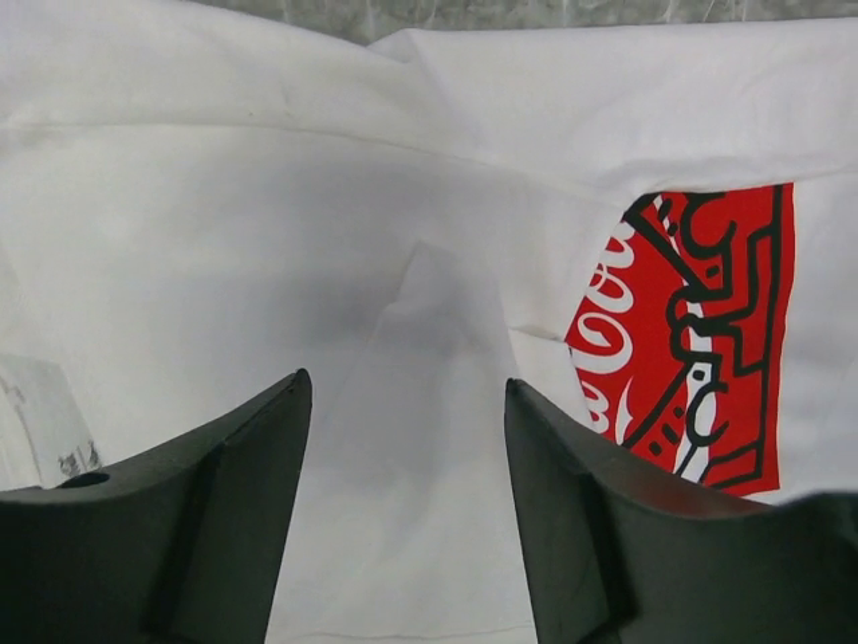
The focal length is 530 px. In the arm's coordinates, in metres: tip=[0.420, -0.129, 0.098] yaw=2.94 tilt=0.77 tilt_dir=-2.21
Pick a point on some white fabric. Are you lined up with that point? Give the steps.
White fabric: at (246, 200)
Spot straight below the gripper: (341, 330)
Error right in the picture: about -0.035 m
Error up in the picture: about 0.053 m
Picture right, in the arm's axes = (cos(yaw), sin(yaw)) = (cos(2.94), sin(2.94)) = (-0.980, 0.200)
Picture up, in the arm's axes = (-sin(yaw), cos(yaw)) = (-0.200, -0.980)
Move = error right * picture right + error up * picture up = -0.035 * (-0.980, 0.200) + 0.053 * (-0.200, -0.980) = (0.024, -0.059) m
Target = tip + move = (0.420, -0.129) + (0.024, -0.059) = (0.444, -0.188) m
Length of the move = sqrt(0.024^2 + (-0.059)^2) = 0.064 m
Lined up (within 0.02 m)? 0.064 >= 0.02, so no
